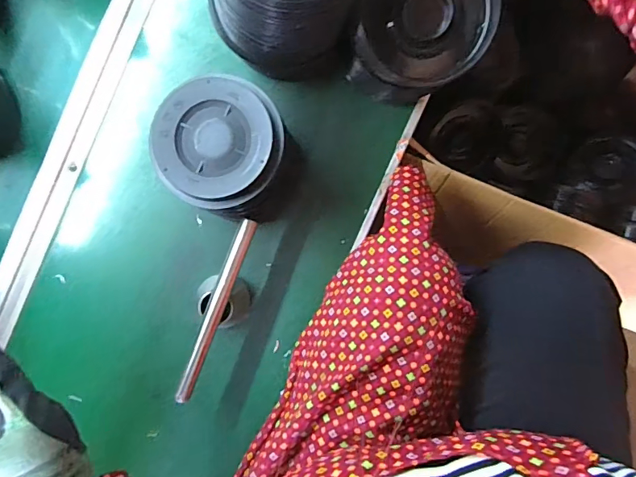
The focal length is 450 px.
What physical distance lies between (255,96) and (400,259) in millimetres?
206

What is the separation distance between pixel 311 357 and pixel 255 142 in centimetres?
22.8

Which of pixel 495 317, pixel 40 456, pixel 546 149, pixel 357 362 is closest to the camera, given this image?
pixel 40 456

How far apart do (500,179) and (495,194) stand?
0.20 metres

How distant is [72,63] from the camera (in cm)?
54.6

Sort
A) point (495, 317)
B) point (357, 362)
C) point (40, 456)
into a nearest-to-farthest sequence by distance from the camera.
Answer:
point (40, 456)
point (357, 362)
point (495, 317)

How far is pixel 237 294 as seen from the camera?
1.738ft

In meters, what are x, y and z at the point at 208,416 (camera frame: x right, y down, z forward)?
(-0.132, 0.214, 0.545)

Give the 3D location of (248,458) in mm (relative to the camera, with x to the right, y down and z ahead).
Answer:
(-72, 230, 474)

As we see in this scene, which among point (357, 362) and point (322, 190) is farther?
point (322, 190)

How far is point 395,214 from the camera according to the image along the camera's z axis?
1.534 feet

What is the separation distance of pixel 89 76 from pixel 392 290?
41.7 cm

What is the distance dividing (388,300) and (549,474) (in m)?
0.19

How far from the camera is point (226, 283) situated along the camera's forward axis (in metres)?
0.47

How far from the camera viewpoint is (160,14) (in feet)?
1.71

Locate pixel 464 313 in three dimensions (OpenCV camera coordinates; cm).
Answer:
(14.8, 7.6, 45.5)

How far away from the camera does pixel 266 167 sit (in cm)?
40.6

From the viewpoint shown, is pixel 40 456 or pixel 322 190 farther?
pixel 322 190

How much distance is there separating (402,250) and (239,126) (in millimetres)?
196

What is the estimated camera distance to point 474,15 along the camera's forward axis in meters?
0.42

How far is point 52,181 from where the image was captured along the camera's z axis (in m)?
0.53

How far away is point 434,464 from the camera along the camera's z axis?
12.21 inches

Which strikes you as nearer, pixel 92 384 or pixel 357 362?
pixel 357 362
